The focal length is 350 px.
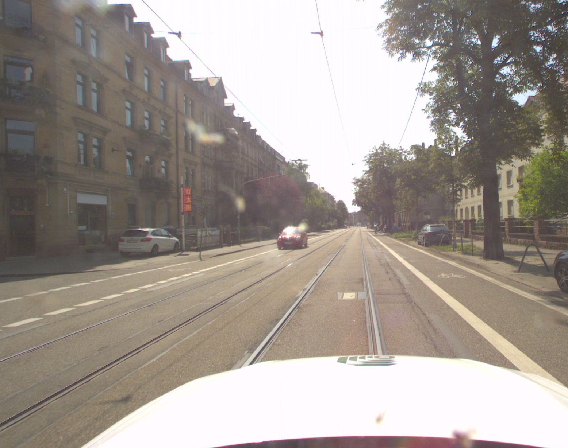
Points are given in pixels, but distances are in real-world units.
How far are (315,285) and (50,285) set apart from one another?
7.92m

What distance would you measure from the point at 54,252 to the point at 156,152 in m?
12.3

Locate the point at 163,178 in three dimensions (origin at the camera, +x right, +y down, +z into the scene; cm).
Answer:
(-1010, -402, 3459)

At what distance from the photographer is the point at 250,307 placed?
6914 mm

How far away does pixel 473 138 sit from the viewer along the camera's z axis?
11.6 metres

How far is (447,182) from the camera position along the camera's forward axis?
17.7 meters

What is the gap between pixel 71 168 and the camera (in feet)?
78.3

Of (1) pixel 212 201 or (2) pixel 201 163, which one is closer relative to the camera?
(2) pixel 201 163

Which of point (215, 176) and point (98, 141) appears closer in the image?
point (98, 141)

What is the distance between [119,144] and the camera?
2831 cm

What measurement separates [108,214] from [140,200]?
3.93 meters

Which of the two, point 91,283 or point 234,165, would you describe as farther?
point 234,165

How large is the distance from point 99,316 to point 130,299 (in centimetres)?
156

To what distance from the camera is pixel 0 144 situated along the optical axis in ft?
72.5

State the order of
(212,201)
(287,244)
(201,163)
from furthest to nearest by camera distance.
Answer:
1. (212,201)
2. (201,163)
3. (287,244)

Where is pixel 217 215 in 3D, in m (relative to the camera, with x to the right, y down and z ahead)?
(-7.23, -1.03, 44.40)

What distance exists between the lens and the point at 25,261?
21.7m

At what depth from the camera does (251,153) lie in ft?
193

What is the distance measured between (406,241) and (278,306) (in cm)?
2488

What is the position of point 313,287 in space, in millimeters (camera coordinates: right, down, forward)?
(791, 1520, 8702)

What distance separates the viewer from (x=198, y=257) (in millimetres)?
21085

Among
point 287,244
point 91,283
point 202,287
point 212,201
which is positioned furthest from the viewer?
point 212,201

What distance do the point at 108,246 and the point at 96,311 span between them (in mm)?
20589
